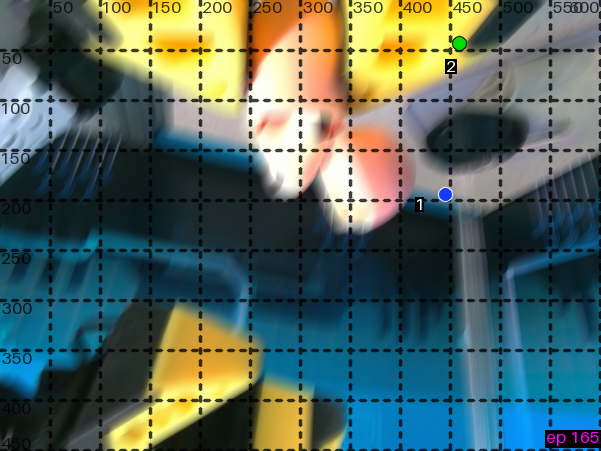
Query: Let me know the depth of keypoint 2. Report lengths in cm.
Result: 6.2cm
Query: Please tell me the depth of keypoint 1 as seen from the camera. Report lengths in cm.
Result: 79.5cm
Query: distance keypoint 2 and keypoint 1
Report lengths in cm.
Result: 78.8cm
